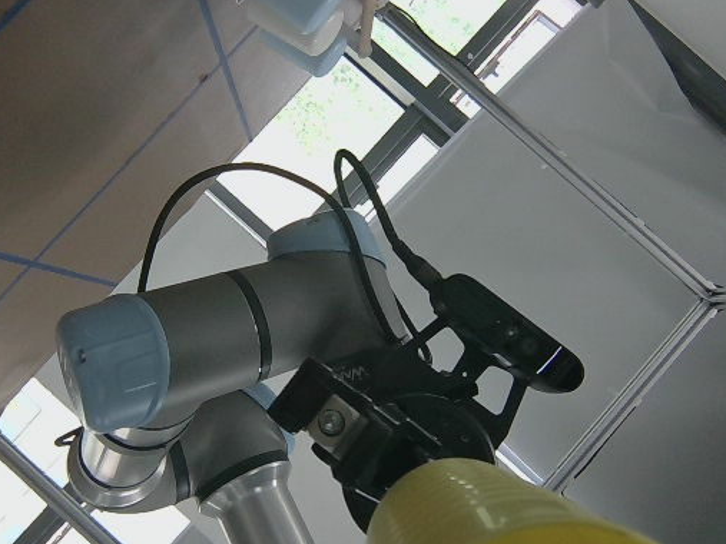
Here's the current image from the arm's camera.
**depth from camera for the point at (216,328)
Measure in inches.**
About 15.8in from the camera.

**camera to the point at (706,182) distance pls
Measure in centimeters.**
About 289.2cm from the camera.

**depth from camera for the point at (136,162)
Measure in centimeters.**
The camera is 95.8cm from the point at (136,162).

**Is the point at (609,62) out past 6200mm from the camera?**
No

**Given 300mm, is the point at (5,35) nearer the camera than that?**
No

